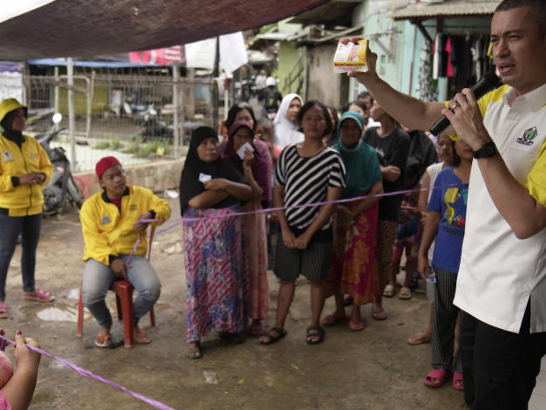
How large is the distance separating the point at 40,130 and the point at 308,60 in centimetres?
1136

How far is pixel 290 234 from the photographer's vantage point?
4770 millimetres

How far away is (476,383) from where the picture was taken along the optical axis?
2.26m

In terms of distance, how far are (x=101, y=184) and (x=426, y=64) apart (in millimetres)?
9465

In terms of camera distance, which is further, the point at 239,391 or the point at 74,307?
the point at 74,307

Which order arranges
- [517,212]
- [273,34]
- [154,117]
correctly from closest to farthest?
1. [517,212]
2. [154,117]
3. [273,34]

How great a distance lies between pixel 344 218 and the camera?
490cm

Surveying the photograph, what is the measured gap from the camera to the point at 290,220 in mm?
4766

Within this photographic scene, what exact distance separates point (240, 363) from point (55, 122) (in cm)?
588

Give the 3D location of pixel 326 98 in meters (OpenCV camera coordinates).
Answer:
(1.68, -3.31, 18.68)

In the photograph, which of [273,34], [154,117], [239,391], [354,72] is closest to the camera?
[354,72]

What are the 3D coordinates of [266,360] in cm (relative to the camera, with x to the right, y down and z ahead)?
(-5, 120, 455)

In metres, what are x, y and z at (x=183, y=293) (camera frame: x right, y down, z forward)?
(-0.92, 0.91, 6.07)

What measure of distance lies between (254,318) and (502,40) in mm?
3445

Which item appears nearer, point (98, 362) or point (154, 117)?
point (98, 362)

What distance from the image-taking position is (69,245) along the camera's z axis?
24.6ft

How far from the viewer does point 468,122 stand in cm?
194

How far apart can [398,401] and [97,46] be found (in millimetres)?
3482

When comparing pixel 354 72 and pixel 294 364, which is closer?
pixel 354 72

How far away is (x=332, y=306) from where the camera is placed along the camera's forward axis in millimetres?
5746

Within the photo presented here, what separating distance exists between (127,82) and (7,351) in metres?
5.75

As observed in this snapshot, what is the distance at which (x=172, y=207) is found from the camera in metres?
9.90

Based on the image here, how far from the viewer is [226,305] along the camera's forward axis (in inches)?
184
